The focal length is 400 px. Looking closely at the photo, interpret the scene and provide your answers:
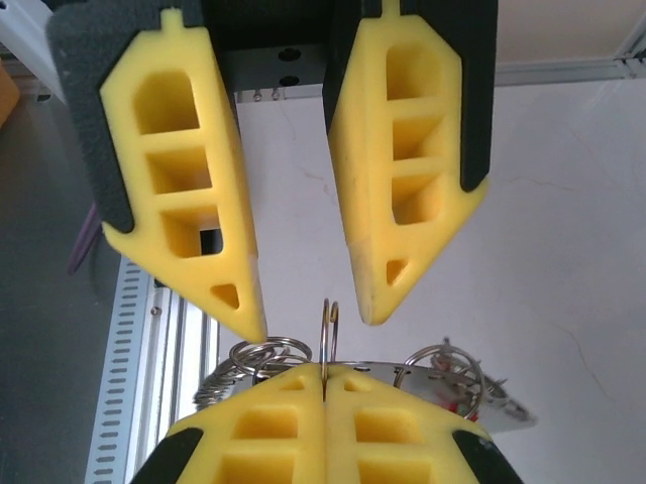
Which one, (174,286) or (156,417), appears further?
(156,417)

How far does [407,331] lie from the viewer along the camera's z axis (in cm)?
46.0

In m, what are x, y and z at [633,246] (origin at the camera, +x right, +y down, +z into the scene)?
(0.403, 0.006, 0.507)

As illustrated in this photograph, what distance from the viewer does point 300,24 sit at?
97 mm

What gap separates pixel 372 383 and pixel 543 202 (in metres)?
0.551

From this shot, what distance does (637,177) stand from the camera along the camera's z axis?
21.85 inches

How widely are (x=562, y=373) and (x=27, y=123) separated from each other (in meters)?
0.811

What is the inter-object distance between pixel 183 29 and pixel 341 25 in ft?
0.121

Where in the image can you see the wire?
[326,325]

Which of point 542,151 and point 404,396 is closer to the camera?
point 404,396

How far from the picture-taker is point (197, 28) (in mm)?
69

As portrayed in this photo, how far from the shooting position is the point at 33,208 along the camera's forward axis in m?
0.537

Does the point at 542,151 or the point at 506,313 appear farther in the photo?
the point at 542,151

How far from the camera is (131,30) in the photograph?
0.067 metres

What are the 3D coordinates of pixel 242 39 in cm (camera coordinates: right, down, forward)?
(-2.0, -5.2, 10.1)

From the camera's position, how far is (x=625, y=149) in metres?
0.578

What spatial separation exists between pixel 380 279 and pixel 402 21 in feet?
0.166

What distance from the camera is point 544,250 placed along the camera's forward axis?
1.658 ft
